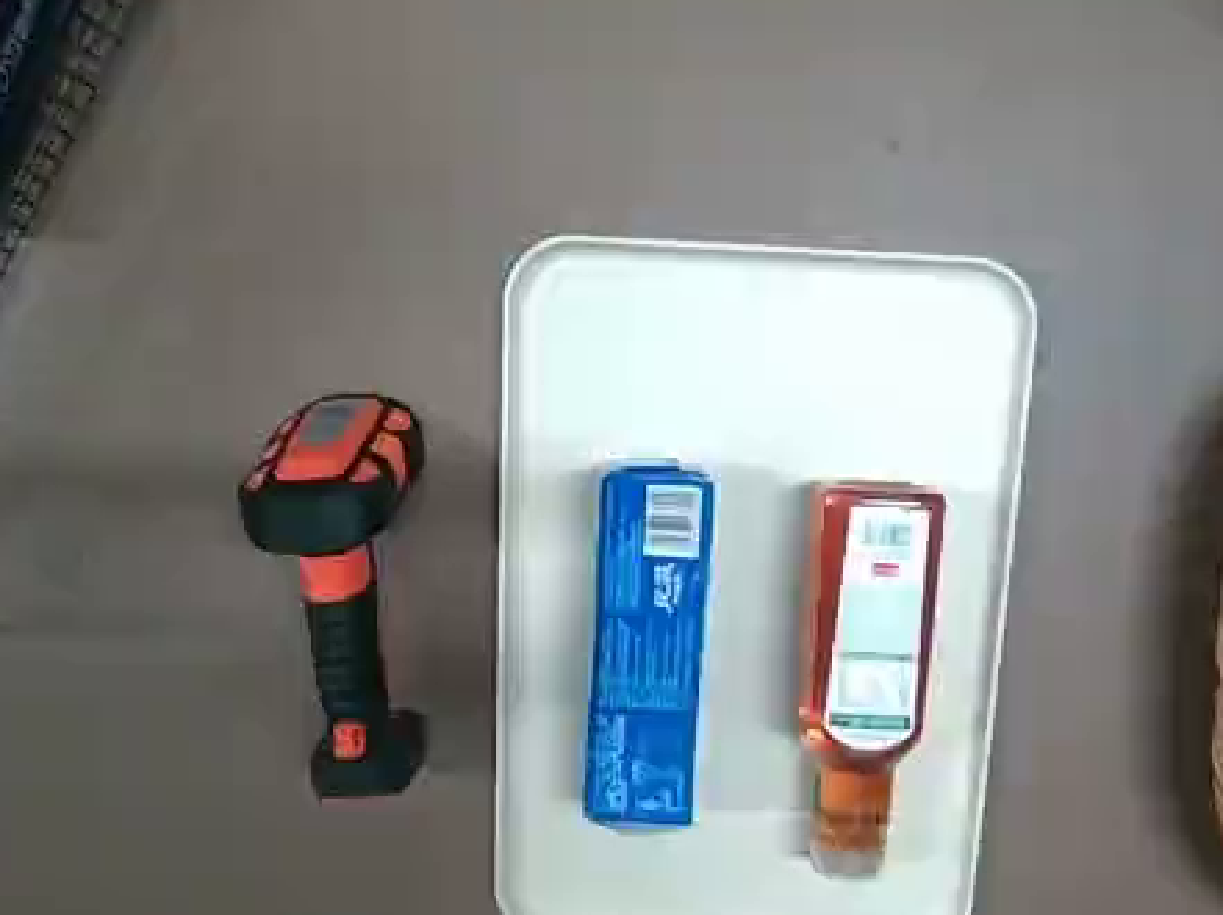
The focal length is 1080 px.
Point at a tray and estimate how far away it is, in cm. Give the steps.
Pixel: (769, 317)
Edge pixels: (498, 587), (1005, 610)
Size in pixels = sqrt((1005 - 498)^2 + (610 - 587)^2) = 508 px
Real size ≈ 26.8 cm
Distance = focal length * real size / size in pixels = 1080 * 26.8 / 508 = 57.0 cm
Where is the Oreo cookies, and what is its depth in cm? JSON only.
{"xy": [653, 641], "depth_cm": 51.4}
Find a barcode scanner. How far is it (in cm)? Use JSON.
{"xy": [342, 589], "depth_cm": 48.6}
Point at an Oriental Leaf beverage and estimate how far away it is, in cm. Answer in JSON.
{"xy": [869, 661], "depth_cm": 51.1}
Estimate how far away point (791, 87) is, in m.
0.515
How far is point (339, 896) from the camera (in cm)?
60.5
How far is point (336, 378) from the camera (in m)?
0.546
